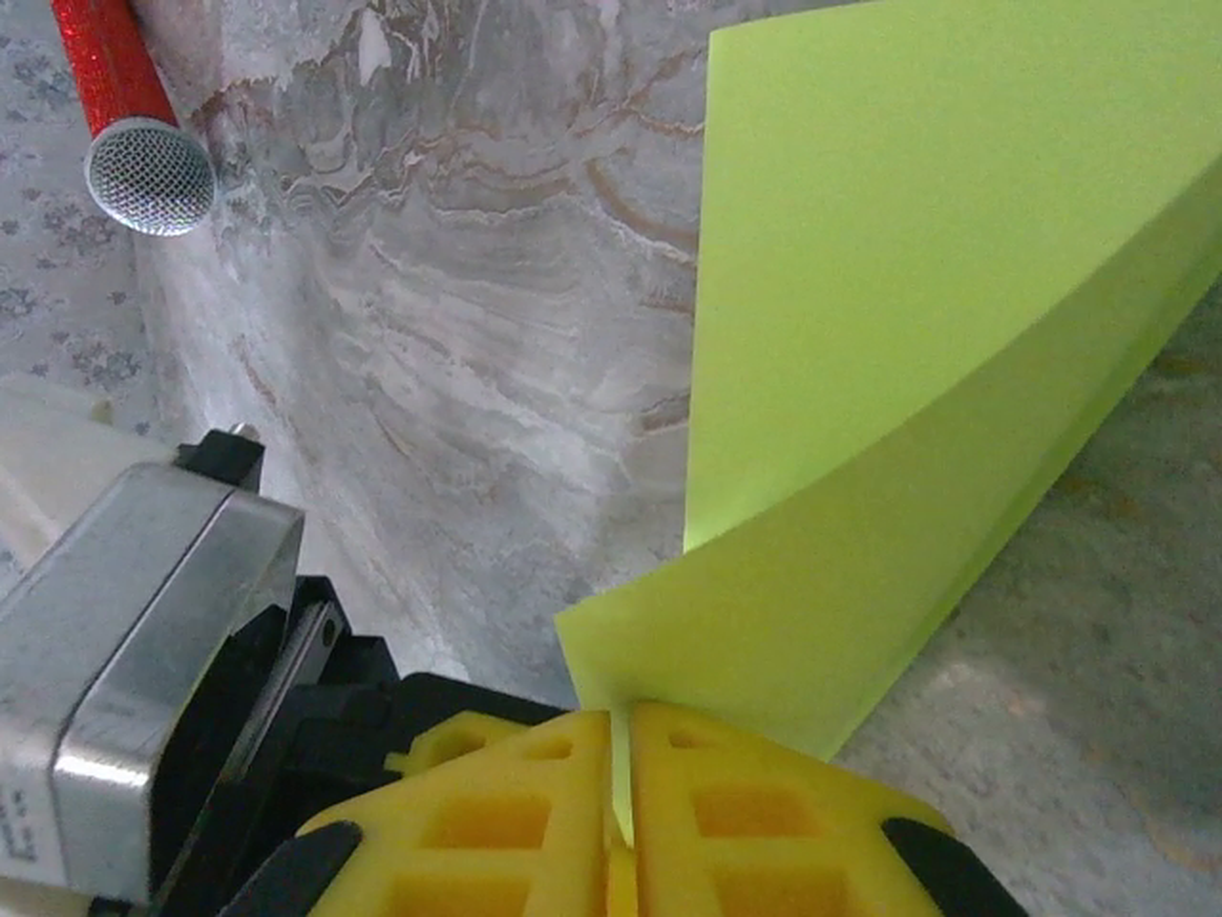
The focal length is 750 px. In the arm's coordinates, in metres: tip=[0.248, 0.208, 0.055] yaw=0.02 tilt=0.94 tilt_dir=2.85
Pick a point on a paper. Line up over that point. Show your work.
Paper: at (961, 224)
Spot straight below the gripper: (823, 651)
Offset right in the image ≈ 0.020 m
Offset up in the image ≈ 0.063 m
Image right, in the arm's axes = (cos(yaw), sin(yaw)) = (cos(0.02), sin(0.02)) = (1.000, 0.020)
Image up, in the arm's axes = (-sin(yaw), cos(yaw)) = (-0.020, 1.000)
Move = offset right * image right + offset up * image up = 0.020 * (1.000, 0.020) + 0.063 * (-0.020, 1.000) = (0.019, 0.063) m
Goal = tip + move = (0.248, 0.208) + (0.019, 0.063) = (0.267, 0.271) m
Length of the move = sqrt(0.019^2 + 0.063^2) = 0.066 m
Lined up to begin with (within 0.02 m)? 0.066 >= 0.02, so no
